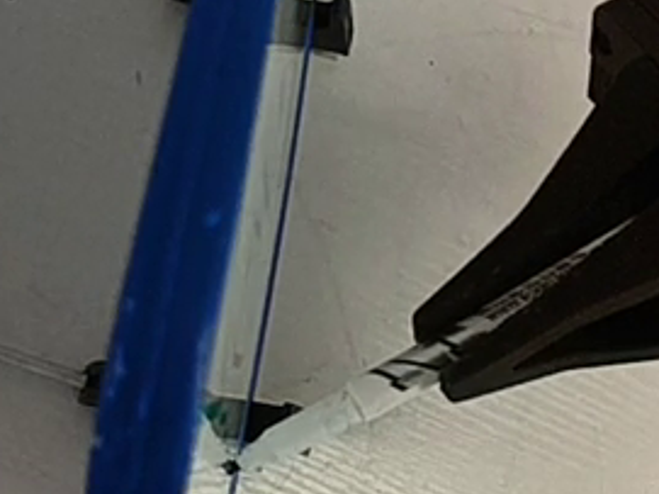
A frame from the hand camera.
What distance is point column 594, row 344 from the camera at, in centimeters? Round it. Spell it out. nineteen centimetres
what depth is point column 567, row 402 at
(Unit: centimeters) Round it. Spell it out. thirty-three centimetres
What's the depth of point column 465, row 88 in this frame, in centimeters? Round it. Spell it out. thirty-five centimetres
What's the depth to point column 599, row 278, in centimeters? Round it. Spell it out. seventeen centimetres
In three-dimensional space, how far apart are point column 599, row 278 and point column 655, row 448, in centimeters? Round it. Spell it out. twenty-one centimetres
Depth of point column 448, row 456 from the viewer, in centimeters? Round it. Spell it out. thirty centimetres
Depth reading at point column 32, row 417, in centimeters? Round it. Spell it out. twenty-four centimetres
